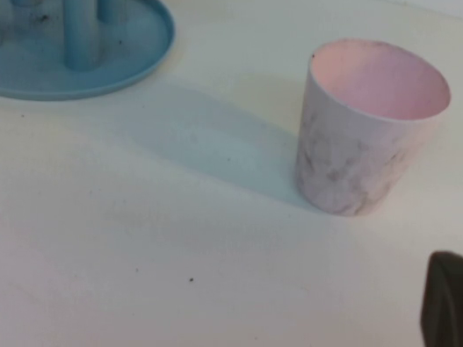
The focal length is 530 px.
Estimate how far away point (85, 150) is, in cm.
34.3
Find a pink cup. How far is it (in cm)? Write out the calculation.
Position in the image: (376, 100)
Opposite edges: (362, 214), (384, 43)
Apparent size = sqrt((384 - 362)**2 + (214 - 43)**2) = 172 px
Physical size ~ 10.8 cm
Distance from the camera = focal length * physical size / apparent size = 530 * 10.8 / 172 = 33.3 cm
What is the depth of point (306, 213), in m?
0.338
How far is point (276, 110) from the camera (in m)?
0.411
